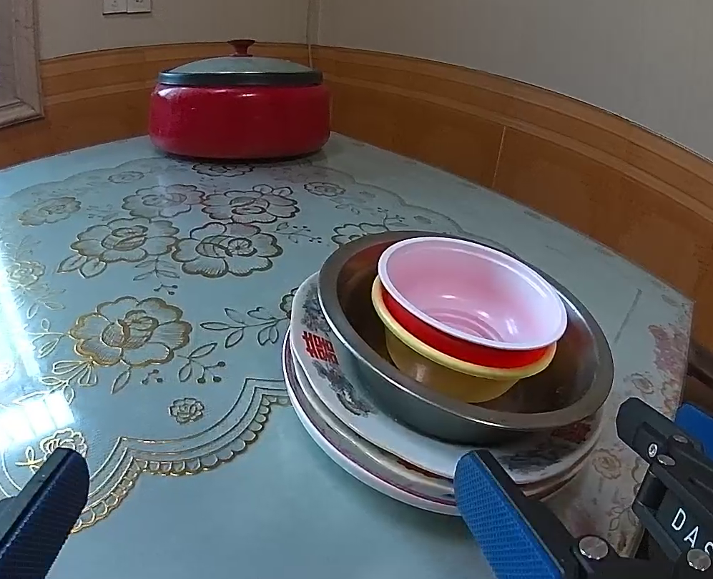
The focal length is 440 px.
Query: From this vantage point, how far off is point [130, 41]?
Result: 115.3 cm
Query: Give the depth of point [407, 361] relative to the camera.
Result: 22.6 cm
Query: Estimate depth: the red lidded pot.
Result: 62.1 cm
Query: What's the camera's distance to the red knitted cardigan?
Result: Can't see any red knitted cardigan
